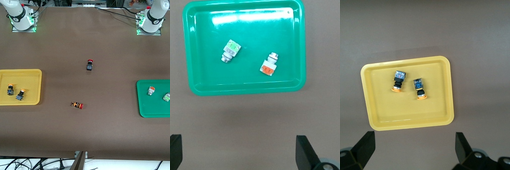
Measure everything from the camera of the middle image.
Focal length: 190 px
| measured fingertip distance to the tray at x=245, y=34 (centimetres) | 42.1 |
